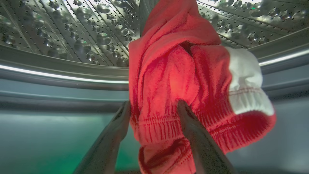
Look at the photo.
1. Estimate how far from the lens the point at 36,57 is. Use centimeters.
13.1
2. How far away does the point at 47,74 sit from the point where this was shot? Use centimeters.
12.2
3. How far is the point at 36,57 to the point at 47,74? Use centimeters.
3.3
